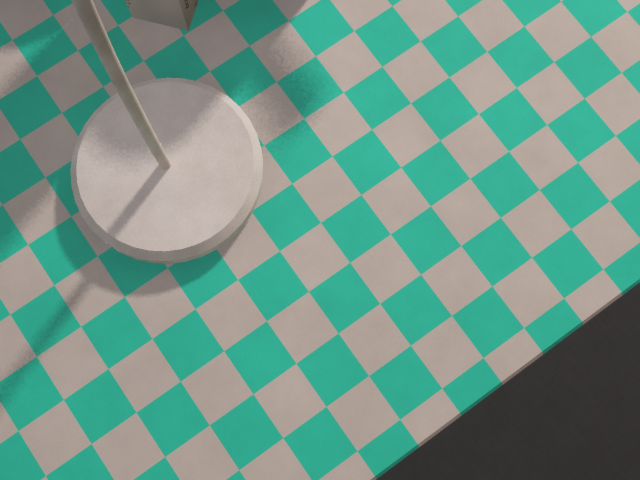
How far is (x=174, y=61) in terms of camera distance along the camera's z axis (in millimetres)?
532

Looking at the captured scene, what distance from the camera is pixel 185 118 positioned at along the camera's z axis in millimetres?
504

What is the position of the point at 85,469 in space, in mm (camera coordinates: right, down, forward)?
(-138, 135, 474)

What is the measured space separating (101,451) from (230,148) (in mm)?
197

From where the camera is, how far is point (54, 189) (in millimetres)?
512

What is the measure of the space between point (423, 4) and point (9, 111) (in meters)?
0.281

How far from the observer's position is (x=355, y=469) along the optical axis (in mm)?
474

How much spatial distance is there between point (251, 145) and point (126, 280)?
0.373 feet

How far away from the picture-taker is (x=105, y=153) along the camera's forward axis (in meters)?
0.499

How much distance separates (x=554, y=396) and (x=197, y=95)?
846 mm

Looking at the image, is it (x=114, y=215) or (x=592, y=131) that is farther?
(x=592, y=131)

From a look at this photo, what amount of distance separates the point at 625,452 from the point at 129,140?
93.1 centimetres

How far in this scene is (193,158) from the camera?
0.498 metres

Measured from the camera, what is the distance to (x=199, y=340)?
49.1 centimetres

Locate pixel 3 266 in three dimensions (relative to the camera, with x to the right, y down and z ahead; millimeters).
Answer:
(-196, 16, 501)

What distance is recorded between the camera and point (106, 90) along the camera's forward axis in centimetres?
52.7

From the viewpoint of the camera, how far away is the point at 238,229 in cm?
49.7

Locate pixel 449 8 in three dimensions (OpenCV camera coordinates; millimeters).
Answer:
(87, -155, 541)

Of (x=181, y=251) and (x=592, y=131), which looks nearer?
(x=181, y=251)

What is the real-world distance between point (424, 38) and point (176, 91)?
0.547ft
